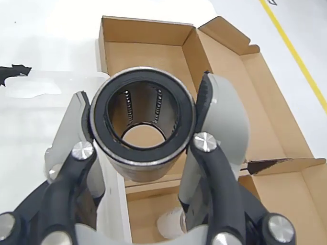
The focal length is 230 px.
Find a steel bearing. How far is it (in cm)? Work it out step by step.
Location: (140, 154)
Opposite edges: (105, 82), (179, 156)
Size in pixels = sqrt((179 - 105)^2 + (156 - 82)^2) = 105 px
Physical size: about 5.1 cm
Distance from the camera = focal length * physical size / size in pixels = 230 * 5.1 / 105 = 11.2 cm
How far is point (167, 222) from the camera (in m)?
0.312
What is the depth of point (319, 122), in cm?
151.5
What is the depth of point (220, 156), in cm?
8.5
